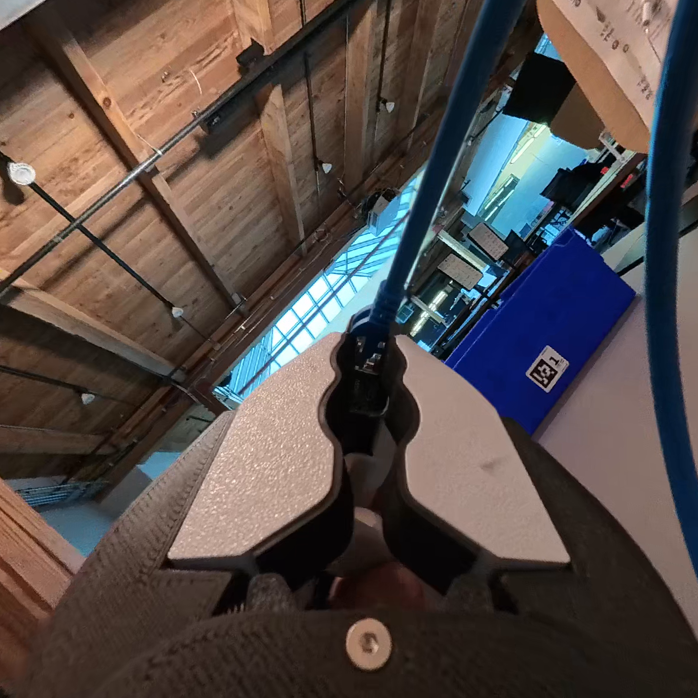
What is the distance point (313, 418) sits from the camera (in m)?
0.092

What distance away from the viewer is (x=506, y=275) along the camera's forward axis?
3.351 m

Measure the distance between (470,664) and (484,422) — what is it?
2.05 inches

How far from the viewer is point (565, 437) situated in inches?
12.28

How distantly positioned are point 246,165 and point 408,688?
15.323 ft

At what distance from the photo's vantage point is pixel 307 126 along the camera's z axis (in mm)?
4561

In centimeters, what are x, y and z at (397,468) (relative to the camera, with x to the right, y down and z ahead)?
(1.0, 2.5, 7.8)

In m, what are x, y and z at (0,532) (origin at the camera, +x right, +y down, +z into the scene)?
(-0.620, 0.333, 0.722)

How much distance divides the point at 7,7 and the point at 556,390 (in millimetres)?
1807

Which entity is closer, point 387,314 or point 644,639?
point 644,639

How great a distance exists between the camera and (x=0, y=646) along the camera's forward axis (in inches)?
24.60

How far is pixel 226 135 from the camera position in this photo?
3.718m

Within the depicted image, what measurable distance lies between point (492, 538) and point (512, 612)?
11 mm

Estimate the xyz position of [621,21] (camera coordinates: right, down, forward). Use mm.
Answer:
(235, -279, 342)

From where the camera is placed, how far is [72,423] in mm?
4635

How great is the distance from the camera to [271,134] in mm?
3963

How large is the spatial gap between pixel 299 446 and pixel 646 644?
65mm

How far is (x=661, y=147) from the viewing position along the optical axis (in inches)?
2.91
